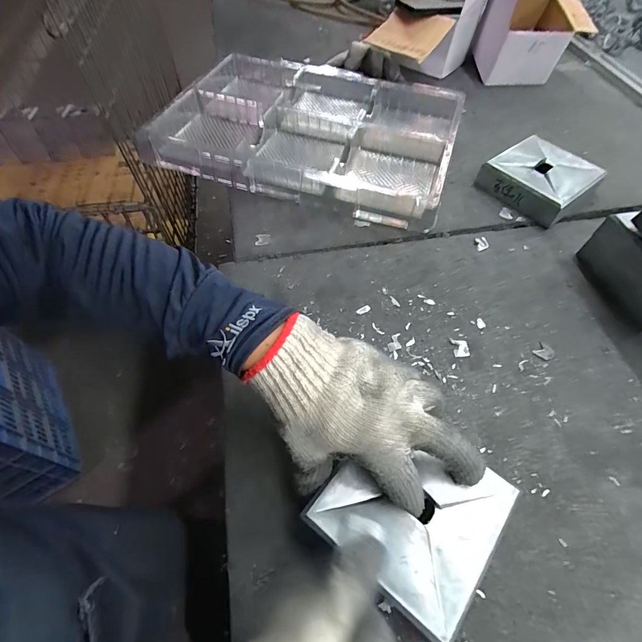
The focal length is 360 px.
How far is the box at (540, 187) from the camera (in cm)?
54.5
